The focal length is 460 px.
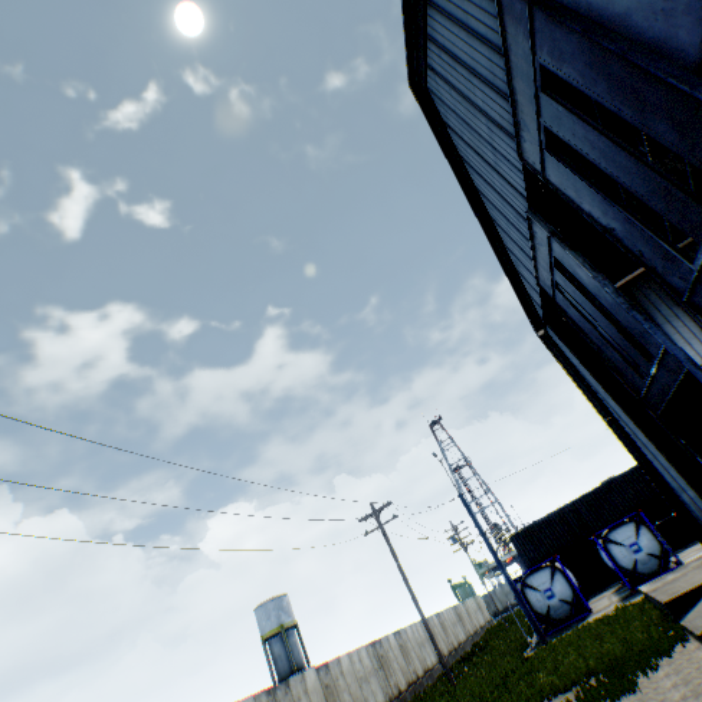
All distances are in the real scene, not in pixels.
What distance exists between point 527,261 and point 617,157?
9867 mm

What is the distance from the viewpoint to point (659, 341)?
1136 cm

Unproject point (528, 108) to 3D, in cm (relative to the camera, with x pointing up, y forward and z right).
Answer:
(539, 1008, 392)

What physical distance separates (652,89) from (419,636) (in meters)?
37.0

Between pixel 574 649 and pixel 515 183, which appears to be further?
pixel 574 649

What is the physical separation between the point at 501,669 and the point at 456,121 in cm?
2291

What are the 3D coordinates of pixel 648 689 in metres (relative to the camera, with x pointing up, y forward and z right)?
(-7.49, 10.60, 6.59)

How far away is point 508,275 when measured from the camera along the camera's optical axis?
822 inches

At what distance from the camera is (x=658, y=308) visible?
2148cm

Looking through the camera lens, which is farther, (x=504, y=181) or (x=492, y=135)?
(x=504, y=181)

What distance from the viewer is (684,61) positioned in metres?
6.00

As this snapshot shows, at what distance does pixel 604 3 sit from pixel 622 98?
1381 mm

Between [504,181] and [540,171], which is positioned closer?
[540,171]

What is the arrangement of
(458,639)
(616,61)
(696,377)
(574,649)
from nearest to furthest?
1. (616,61)
2. (696,377)
3. (574,649)
4. (458,639)

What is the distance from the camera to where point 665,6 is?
5.73 meters

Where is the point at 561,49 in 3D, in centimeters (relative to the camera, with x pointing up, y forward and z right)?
(520, 780, 362)

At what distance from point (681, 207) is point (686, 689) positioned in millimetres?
9359

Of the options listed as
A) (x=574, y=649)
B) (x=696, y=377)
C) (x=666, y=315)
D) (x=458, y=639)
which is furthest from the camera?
(x=458, y=639)

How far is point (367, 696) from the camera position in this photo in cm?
2400

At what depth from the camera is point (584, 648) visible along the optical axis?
14.7m

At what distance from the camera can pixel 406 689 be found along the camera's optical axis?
2802 cm

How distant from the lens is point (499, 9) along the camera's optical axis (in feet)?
28.4

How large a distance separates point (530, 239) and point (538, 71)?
7.08 m
